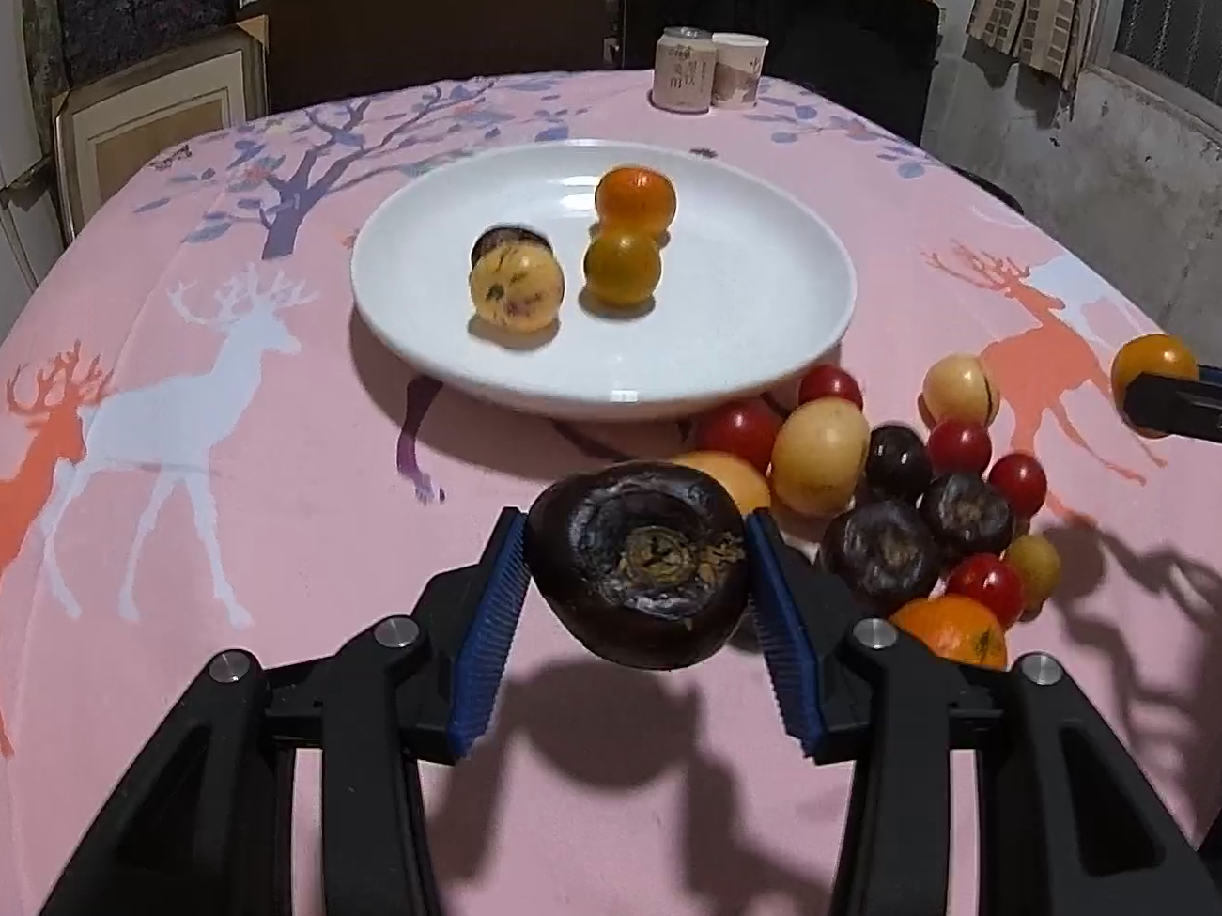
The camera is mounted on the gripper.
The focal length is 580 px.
1. After img = np.fliplr(img), which side of the dark chestnut-coloured fruit @ column 634, row 552 is the small orange @ column 958, row 629 on, left or right? Answer in JSON.
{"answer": "left"}
2. If this photo were rotated 180 degrees, would the small orange @ column 958, row 629 end up left of centre? Answer in JSON.
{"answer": "yes"}
